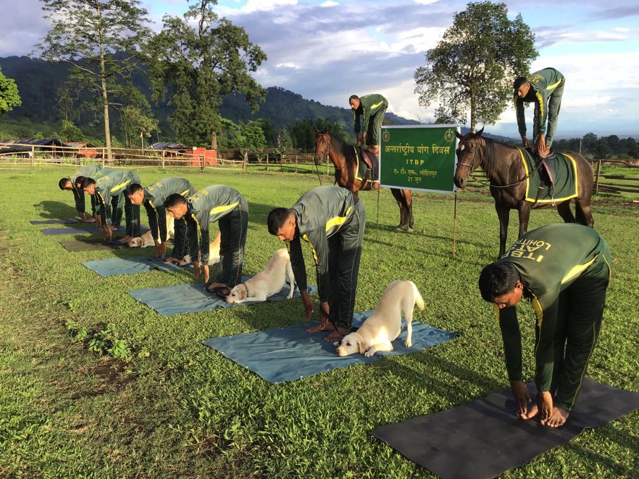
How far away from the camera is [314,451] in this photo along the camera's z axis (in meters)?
3.72

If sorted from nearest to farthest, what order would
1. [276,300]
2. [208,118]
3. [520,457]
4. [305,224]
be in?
[520,457] < [305,224] < [276,300] < [208,118]

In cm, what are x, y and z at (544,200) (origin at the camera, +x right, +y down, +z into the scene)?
(452, -78, 937)

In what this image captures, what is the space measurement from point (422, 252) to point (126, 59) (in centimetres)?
4432

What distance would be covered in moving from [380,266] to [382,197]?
1384 centimetres

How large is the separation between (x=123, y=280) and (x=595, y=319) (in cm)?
754

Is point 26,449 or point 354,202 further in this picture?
point 354,202

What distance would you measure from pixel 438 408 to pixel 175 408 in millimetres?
2446

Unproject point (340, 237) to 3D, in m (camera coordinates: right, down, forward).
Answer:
(0.26, -0.03, 5.89)

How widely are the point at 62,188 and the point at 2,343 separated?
9.37 m

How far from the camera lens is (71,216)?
626 inches

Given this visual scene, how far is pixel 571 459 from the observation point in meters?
3.59

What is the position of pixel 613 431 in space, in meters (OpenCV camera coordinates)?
(2.48, 1.62, 3.93)

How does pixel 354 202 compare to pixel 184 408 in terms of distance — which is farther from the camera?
pixel 354 202

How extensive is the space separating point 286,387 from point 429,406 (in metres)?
1.41

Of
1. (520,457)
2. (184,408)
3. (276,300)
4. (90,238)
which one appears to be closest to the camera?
(520,457)

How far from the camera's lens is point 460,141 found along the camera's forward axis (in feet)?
30.3

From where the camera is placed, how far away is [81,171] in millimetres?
13938

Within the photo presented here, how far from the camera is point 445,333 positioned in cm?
609

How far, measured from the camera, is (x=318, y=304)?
24.1ft

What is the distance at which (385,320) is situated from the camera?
219 inches

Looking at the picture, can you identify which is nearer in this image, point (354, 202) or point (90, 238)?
point (354, 202)

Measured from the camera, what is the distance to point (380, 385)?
4.75 meters
